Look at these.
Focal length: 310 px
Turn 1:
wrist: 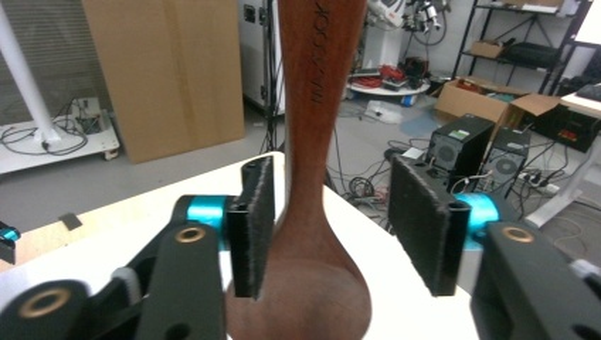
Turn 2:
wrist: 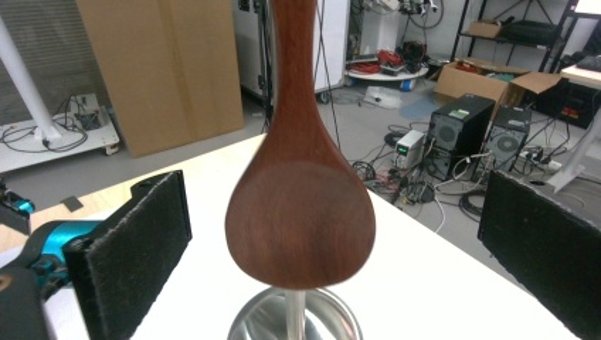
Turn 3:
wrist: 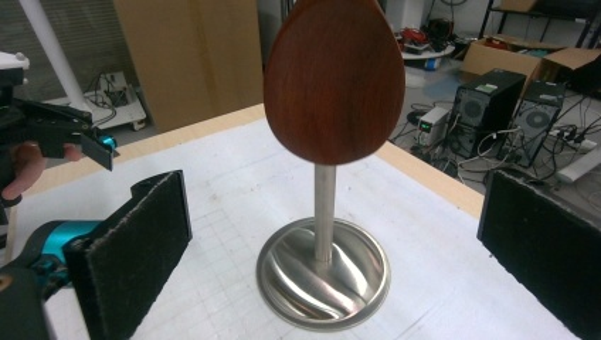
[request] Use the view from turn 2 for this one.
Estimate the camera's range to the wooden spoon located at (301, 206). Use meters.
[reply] 0.14 m, roughly.
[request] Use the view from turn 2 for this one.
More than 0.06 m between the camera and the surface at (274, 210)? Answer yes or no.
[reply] Yes.
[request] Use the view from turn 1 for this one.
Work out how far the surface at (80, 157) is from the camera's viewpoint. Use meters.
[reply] Looks like 1.83 m.
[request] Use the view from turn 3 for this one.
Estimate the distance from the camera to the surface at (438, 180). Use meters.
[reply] 0.47 m from the camera.
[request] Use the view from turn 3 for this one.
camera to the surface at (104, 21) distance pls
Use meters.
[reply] 2.06 m.
